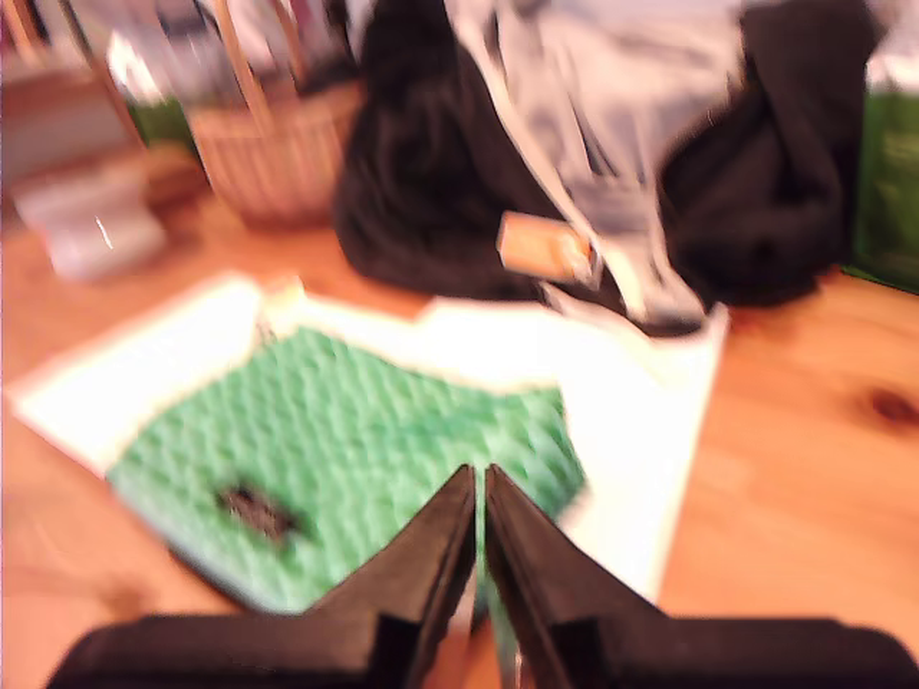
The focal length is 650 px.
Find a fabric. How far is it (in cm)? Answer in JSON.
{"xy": [342, 438], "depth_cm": 32.8}
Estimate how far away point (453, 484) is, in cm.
12.0
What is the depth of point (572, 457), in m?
0.282
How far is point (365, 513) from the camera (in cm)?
28.3
